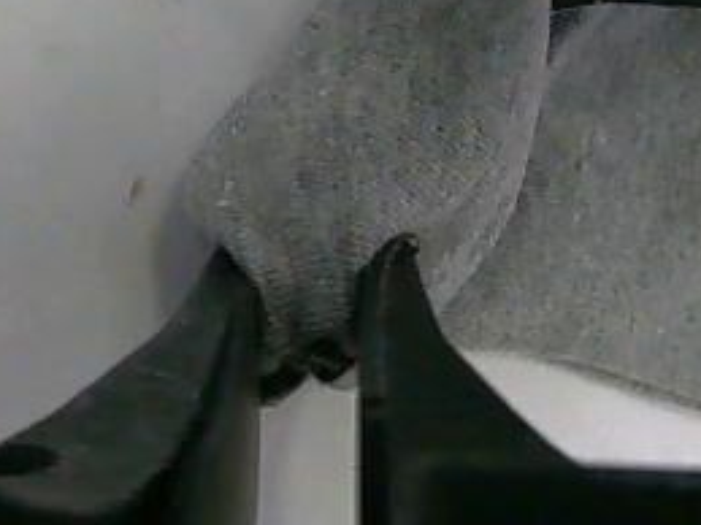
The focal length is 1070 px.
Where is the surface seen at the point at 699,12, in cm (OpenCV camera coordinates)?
(6.7, -4.8, 19.9)

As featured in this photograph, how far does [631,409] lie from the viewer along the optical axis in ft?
0.684

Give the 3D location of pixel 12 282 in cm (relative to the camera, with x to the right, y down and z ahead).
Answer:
(-4.5, 0.2, 14.4)

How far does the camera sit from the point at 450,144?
147 millimetres

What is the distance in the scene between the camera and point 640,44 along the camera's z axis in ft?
0.639

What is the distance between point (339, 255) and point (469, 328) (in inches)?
1.78

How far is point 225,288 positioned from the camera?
0.403 ft

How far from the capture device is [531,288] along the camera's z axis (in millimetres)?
185

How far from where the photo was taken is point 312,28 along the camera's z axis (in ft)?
0.506

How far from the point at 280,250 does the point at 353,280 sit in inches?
0.40

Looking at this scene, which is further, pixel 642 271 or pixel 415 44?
pixel 642 271

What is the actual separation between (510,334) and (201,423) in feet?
0.343

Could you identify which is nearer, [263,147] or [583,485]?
[583,485]

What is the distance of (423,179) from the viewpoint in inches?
5.73

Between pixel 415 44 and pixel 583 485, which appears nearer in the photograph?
pixel 583 485

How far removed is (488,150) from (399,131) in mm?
14

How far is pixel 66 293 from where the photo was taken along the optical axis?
148mm
